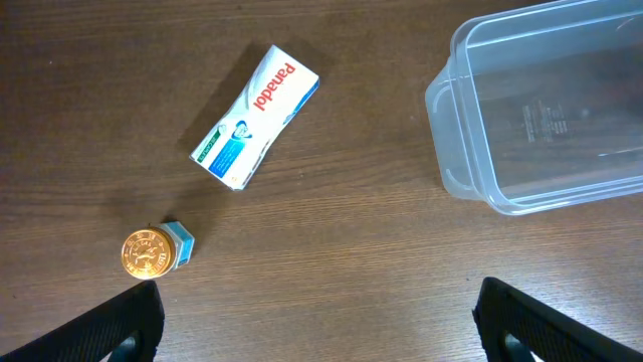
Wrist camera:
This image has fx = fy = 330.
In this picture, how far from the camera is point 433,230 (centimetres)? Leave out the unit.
30.4
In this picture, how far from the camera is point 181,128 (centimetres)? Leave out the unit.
30.4
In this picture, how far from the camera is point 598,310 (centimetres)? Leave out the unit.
30.3
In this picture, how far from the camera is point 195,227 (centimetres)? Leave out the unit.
29.8
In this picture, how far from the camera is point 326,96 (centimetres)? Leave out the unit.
31.0
